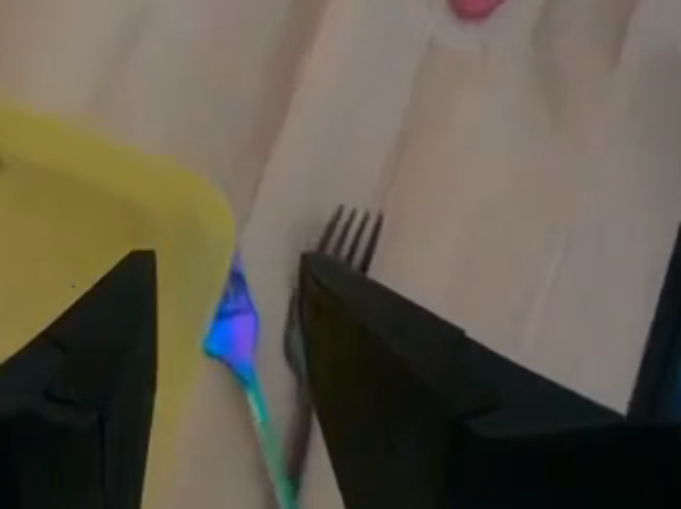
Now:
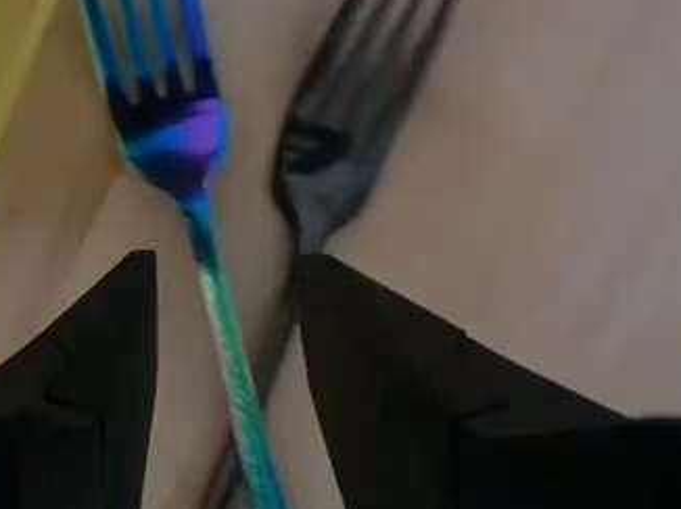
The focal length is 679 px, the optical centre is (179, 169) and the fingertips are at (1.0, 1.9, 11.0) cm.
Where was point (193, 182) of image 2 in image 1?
[238, 354]
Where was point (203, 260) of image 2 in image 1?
[248, 391]
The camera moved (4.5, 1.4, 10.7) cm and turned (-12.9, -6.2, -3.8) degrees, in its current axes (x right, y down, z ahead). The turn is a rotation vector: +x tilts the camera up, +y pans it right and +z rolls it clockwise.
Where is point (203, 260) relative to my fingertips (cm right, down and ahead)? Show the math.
In image 1: (248, 391)
Lens distortion: small
Corrected for the turn = (248, 391) rotated by (12.9, 6.2, 3.8) degrees = (309, 239)
Disparity in x = 309 - 203 = 106 px
Pixels from centre = 309 - 179 = 130 px
Depth = (focal length · move right - pixels from centre · move ahead) / disparity = (679 · 4.5 - 130 · 10.7) / 106 = (3055.5 - 1391) / 106 = 1664.5 / 106 = 15.7 cm
Right of the camera = (x - centre x) · depth / focal length = (203 - 179) · 15.7 / 679 = 0.6 cm
Down from the camera = (y - centre y) · depth / focal length = (260 - 169) · 15.7 / 679 = 2.1 cm
From the fingertips = (right, down, depth) - fingertips = (0.6, 2.1, 15.7) - (1.0, 1.9, 11.0) = (-0.4, 0.2, 4.7) cm
Would the fingertips close on that exact spot? no
